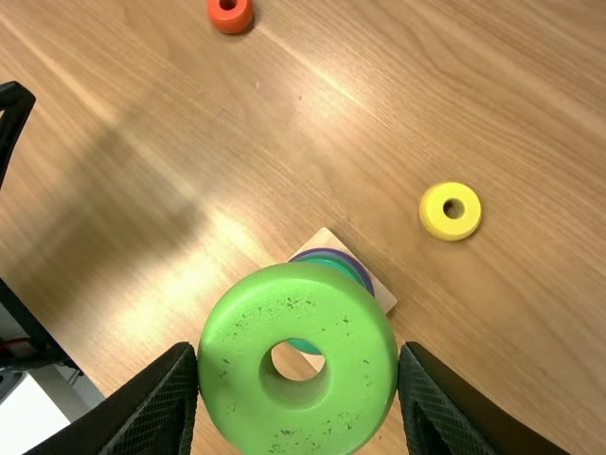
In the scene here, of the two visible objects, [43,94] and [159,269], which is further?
[43,94]

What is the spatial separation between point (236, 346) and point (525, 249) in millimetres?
296

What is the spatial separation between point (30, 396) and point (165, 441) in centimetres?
34.7

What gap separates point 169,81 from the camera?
35.6cm

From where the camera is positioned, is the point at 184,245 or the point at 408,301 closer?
the point at 408,301

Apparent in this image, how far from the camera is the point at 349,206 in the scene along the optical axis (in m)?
0.322

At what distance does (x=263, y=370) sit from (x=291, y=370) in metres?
0.228

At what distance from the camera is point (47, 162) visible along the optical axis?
354mm

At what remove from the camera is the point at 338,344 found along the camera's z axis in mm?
88

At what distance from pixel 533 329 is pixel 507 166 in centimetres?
13.7

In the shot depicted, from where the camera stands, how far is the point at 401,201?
12.53 inches

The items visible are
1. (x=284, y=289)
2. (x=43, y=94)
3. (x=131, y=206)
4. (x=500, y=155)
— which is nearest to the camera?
(x=284, y=289)

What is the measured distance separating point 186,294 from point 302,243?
112 mm

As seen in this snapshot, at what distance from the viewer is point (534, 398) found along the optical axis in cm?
28.7

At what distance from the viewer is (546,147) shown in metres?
0.313

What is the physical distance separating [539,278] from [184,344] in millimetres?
309

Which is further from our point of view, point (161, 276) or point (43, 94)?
point (43, 94)

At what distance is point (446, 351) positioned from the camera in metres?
0.298

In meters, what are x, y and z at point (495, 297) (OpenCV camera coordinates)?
(0.163, 0.056, 0.300)

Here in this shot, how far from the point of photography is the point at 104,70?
0.364 metres

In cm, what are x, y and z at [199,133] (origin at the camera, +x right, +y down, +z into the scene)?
(-9.2, -9.0, 34.5)

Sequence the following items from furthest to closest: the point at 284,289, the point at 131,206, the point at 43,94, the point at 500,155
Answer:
the point at 43,94
the point at 131,206
the point at 500,155
the point at 284,289

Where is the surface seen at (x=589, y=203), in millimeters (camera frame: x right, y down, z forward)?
(245, -22, 304)
